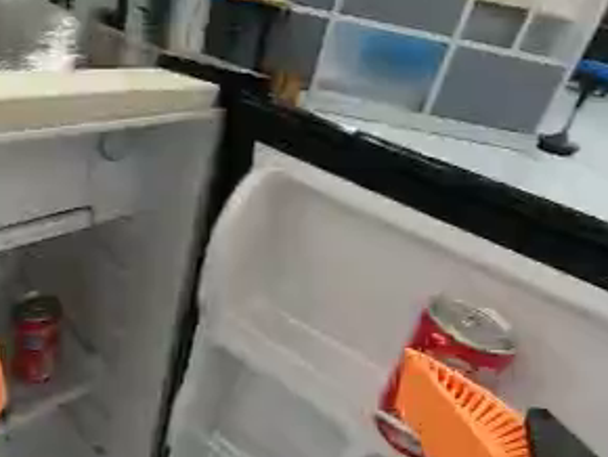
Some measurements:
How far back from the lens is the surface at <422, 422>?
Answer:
About 174 millimeters
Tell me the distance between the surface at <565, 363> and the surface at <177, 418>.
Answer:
About 310 millimeters
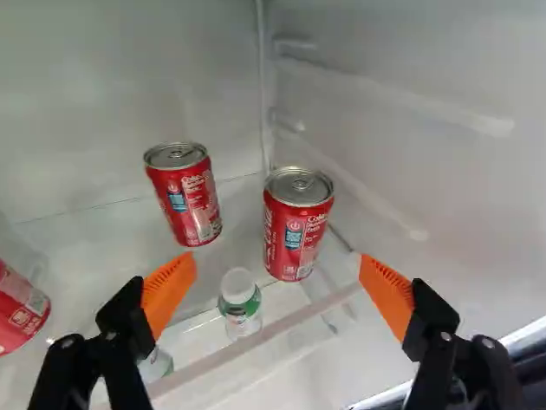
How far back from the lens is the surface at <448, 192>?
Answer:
About 135 millimeters
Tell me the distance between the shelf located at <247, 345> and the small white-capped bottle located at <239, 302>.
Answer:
About 72 millimeters
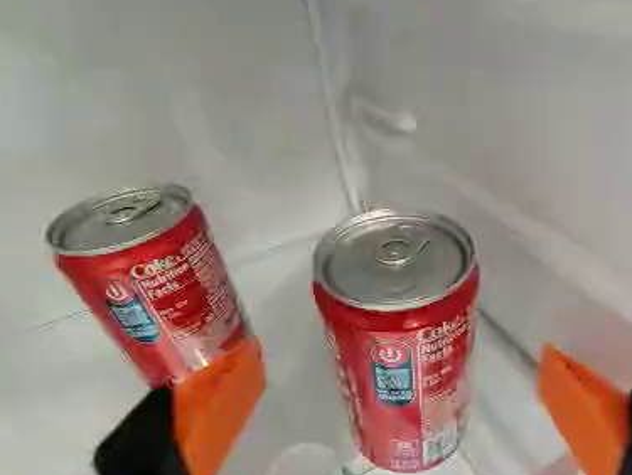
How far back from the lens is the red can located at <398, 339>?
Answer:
About 115 millimeters
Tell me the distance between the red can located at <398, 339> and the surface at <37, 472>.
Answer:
About 403 millimeters
